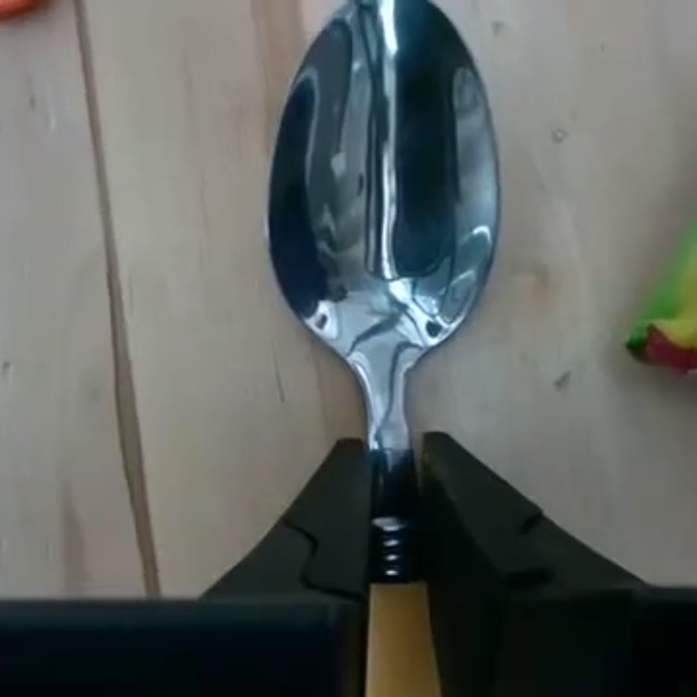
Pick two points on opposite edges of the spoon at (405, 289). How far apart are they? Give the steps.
Actual size ~ 3.1 cm
Opposite edges: (281, 289), (483, 289)
Size in the image = 483 - 281 = 202 px
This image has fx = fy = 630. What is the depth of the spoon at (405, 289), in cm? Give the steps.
Distance from the camera = focal length * actual size / size in the image = 630 * 3.1 / 202 = 9.7 cm
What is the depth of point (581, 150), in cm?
10.3
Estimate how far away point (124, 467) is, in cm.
9.8
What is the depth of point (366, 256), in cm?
9.8
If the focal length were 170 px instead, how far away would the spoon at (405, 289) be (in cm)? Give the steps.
Distance from the camera = focal length * actual size / size in the image = 170 * 3.1 / 202 = 2.6 cm
